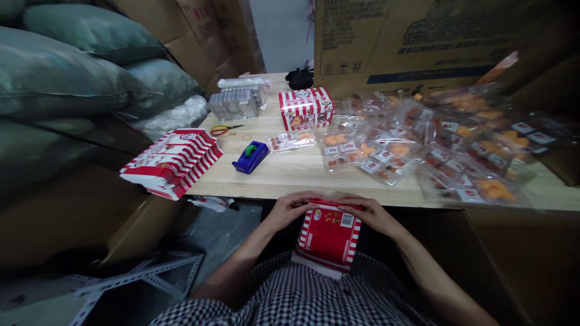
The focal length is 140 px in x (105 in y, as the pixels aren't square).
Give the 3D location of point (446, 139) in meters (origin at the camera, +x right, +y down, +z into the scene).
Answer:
(0.460, -0.088, 0.426)

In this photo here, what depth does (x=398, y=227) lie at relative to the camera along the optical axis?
275 mm

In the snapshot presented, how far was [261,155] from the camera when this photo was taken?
544 millimetres

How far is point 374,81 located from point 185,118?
101.2cm

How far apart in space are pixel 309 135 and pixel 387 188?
37.3 cm

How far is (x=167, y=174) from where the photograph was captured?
1.337 ft

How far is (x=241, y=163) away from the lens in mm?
481

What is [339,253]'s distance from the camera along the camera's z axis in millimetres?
336

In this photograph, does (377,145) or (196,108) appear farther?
(196,108)

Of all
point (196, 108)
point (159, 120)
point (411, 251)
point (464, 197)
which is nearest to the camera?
point (411, 251)

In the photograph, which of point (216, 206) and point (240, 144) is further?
point (216, 206)

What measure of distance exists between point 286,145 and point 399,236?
46.8cm

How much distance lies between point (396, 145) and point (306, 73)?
0.773 metres

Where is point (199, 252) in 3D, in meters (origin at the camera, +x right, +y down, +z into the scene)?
(-0.643, 0.820, 0.972)

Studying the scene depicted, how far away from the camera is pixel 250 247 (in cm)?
29.7

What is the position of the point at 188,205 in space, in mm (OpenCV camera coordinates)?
(-749, 415, 1019)

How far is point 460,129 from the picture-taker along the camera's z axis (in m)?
0.490

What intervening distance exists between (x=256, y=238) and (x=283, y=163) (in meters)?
0.317

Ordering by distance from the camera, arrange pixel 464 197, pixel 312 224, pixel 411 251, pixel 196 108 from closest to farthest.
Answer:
1. pixel 411 251
2. pixel 312 224
3. pixel 464 197
4. pixel 196 108

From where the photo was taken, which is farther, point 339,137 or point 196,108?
point 196,108

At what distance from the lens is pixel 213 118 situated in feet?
2.417

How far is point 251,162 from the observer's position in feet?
1.638

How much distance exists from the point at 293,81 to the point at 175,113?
2.345ft
